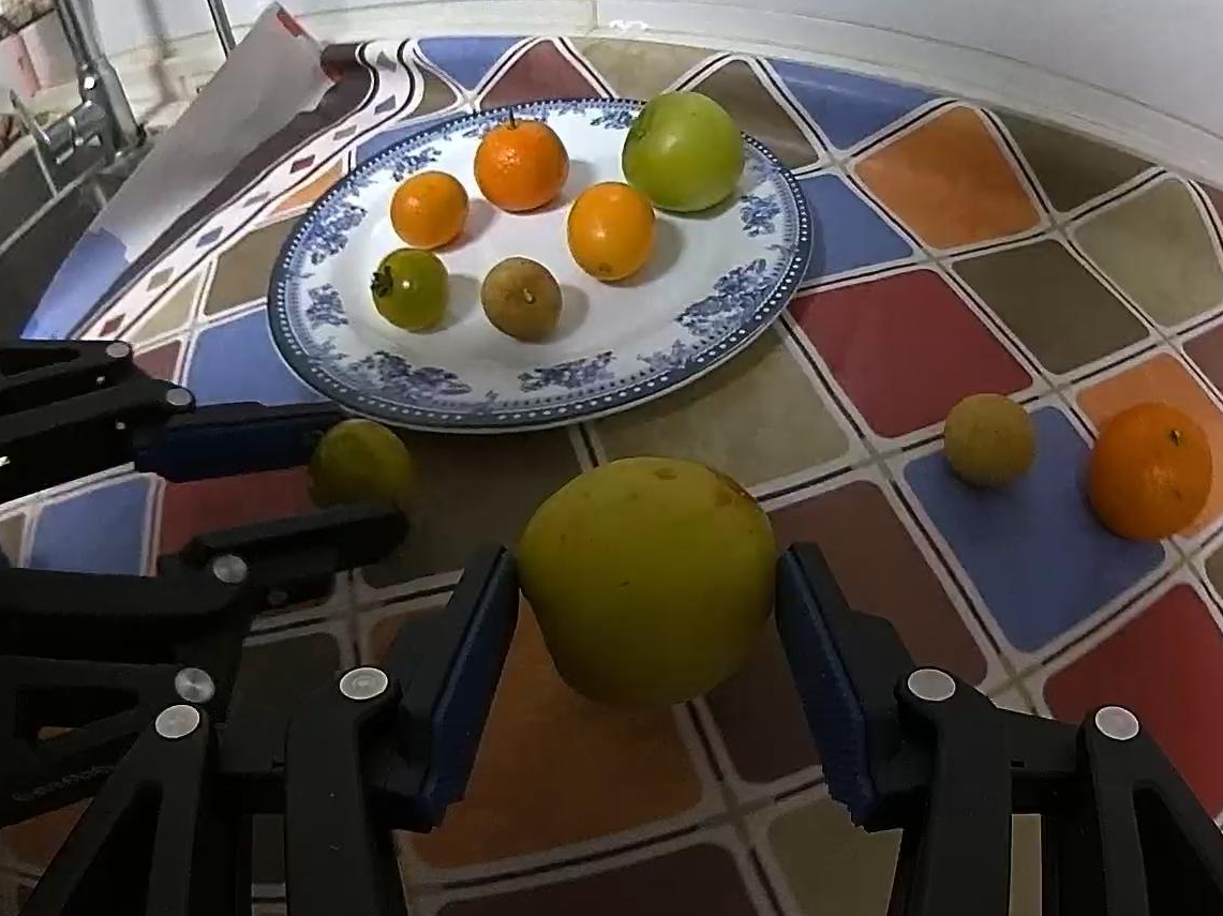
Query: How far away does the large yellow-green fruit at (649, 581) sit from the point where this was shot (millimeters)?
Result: 102
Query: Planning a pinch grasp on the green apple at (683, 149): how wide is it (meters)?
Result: 0.048
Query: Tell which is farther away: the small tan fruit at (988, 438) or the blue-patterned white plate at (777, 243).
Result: blue-patterned white plate
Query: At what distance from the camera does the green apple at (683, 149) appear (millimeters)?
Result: 239
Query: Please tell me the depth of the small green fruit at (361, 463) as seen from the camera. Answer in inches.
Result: 5.9
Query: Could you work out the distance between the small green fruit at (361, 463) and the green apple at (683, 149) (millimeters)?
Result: 163
